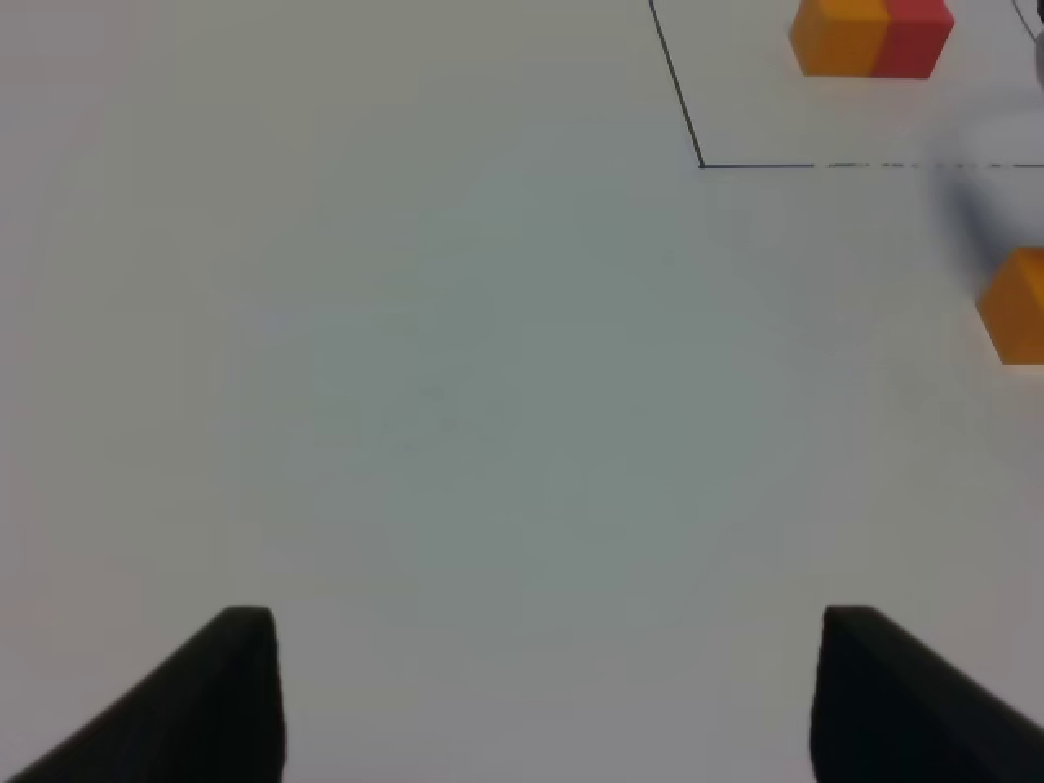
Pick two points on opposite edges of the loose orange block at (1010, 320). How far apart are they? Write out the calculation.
Real size ≈ 4.3 cm
Endpoints: (1010, 253), (1010, 364)
Size in the image = 364 - 253 = 111 px
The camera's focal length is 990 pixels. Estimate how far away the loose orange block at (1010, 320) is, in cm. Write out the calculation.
Depth = focal length * real size / size in the image = 990 * 4.3 / 111 = 38.4 cm
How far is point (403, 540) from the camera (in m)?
0.319
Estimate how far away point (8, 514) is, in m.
0.314
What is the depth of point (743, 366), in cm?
37.6
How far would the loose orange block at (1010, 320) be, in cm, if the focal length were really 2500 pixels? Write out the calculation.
Depth = focal length * real size / size in the image = 2500 * 4.3 / 111 = 96.8 cm
